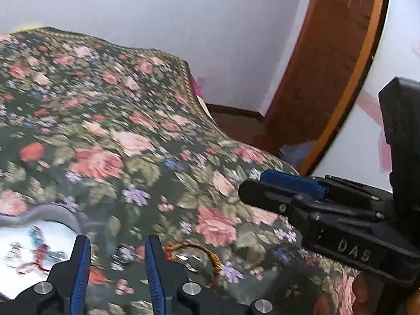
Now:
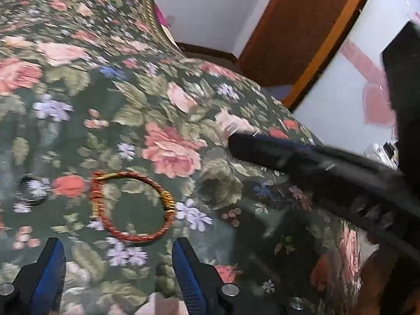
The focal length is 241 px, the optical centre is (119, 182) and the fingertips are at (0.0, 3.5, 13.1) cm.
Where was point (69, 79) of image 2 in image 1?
[145, 171]
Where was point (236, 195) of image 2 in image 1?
[260, 258]
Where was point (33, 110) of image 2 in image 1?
[123, 196]
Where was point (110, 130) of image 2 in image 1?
[175, 212]
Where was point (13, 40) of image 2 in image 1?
[92, 127]
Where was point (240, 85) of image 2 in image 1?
[266, 166]
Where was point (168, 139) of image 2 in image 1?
[214, 217]
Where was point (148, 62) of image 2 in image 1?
[198, 154]
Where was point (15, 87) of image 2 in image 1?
[107, 175]
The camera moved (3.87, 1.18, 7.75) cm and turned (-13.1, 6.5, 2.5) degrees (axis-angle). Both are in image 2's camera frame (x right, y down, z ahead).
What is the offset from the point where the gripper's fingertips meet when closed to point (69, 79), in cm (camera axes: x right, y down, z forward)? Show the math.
In image 1: (145, 171)
Lens distortion: too large to triangulate
Depth ≈ 18.6 cm
Right of the camera ≈ -4.2 cm
Down from the camera ≈ -8.6 cm
From the fingertips = (right, down, depth) − fingertips = (-4.2, -8.6, 18.6) − (0.0, 3.5, 13.1) = (-4.2, -12.1, 5.5) cm
Would closing now pinch that exact spot? no
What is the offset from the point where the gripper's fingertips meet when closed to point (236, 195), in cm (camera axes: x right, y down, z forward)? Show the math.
In image 1: (260, 258)
Lens distortion: too large to triangulate
Depth ≈ 17.0 cm
Right of the camera ≈ 9.0 cm
Down from the camera ≈ 1.0 cm
From the fingertips = (right, down, depth) − fingertips = (9.0, 1.0, 17.0) − (0.0, 3.5, 13.1) = (9.0, -2.5, 3.9) cm
Would closing now pinch that exact spot? no
